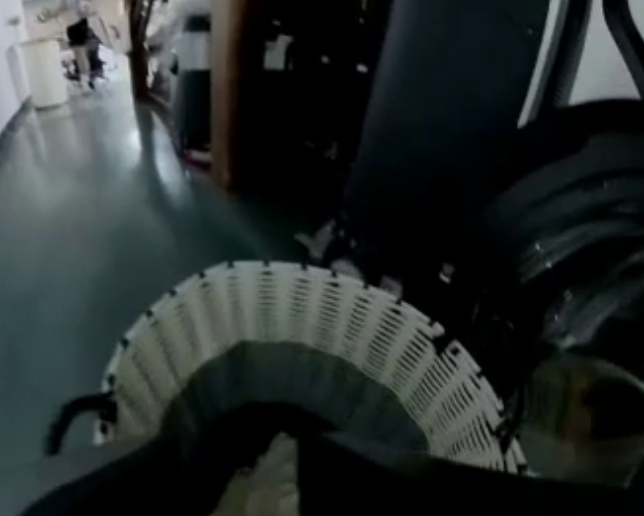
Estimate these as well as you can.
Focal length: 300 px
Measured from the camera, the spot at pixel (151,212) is 103.2 cm away.
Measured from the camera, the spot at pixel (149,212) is 102.9 cm away.
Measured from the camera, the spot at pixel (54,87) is 209.0 cm away.
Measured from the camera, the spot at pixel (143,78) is 212.3 cm away.
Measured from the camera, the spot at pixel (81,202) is 98.6 cm away.
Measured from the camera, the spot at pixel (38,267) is 67.4 cm away.
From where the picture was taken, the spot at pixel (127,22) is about 176.0 cm away.
